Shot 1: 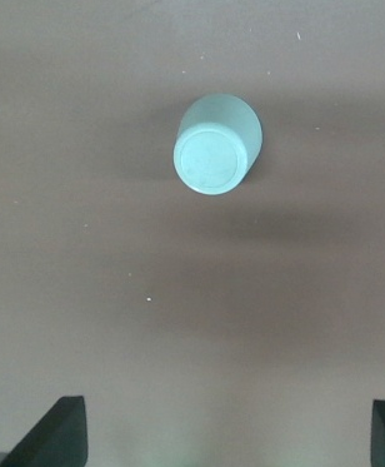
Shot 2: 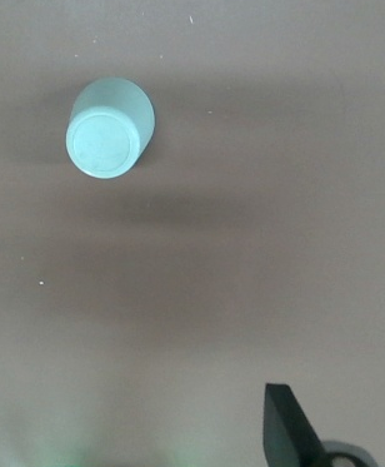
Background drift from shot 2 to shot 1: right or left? Right.
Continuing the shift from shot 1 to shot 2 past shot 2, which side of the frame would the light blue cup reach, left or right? Left.
